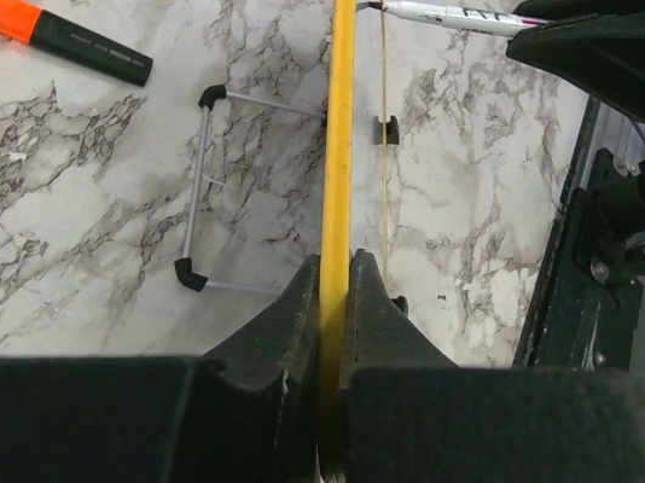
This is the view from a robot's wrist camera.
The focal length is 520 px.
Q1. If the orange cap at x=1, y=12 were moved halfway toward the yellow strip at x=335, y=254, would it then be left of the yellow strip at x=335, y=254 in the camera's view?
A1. yes

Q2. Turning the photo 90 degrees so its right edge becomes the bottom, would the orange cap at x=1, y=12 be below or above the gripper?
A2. above

